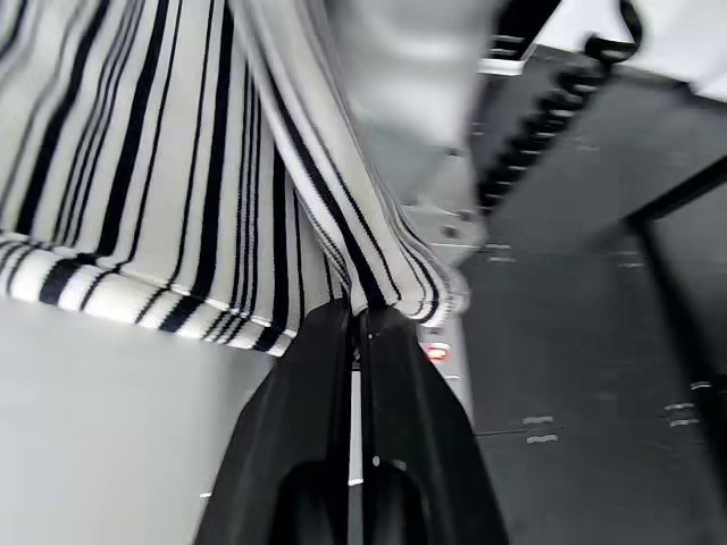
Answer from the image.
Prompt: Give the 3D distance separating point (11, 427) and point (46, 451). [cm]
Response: About 1.8 cm.

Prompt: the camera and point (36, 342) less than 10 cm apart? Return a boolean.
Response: False

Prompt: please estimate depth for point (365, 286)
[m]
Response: Point (365, 286) sits about 0.091 m away.

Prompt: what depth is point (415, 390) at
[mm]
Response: About 61 mm from the camera.

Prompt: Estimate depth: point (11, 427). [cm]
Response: Point (11, 427) sits about 13.6 cm away.

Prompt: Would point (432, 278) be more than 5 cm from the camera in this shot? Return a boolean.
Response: True

